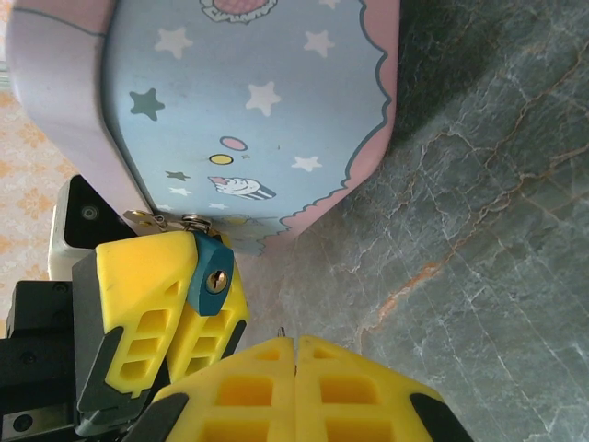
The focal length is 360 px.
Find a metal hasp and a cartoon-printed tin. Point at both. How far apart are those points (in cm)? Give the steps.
Metal hasp: at (161, 219), depth ≈ 13.2 cm
Cartoon-printed tin: at (267, 101), depth ≈ 7.4 cm
Gap across the image ≈ 5.0 cm
Depth gap = 13.2 − 7.4 = 5.8 cm
Distance = √(gap across the image² + depth gap²) = √(5.0² + 5.8²) = 7.7 cm
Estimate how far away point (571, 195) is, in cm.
9.9
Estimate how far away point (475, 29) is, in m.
0.122
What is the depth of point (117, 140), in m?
0.082
